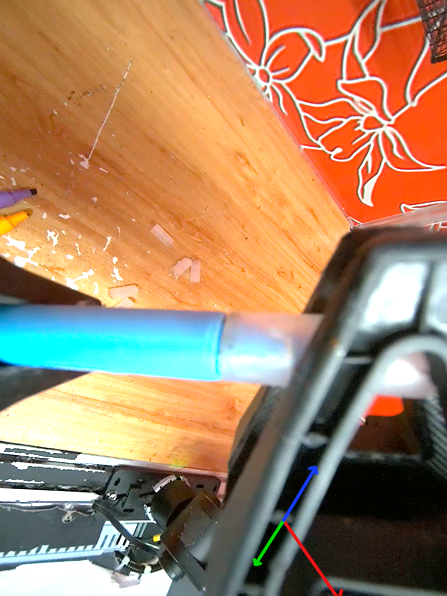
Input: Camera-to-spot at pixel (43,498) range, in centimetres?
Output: 29.2
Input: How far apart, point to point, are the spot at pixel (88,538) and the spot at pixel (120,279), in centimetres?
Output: 36.1
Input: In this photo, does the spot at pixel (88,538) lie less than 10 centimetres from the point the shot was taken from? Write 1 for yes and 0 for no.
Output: 0
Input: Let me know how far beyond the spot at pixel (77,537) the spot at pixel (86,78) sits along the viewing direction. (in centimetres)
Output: 6.0
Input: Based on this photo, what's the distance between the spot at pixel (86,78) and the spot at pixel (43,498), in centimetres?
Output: 53.7
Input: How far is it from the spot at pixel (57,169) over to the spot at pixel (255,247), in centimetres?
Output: 32.0
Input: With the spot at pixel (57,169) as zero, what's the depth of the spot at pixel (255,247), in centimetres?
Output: 18.9
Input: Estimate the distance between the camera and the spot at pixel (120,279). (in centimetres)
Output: 36.8
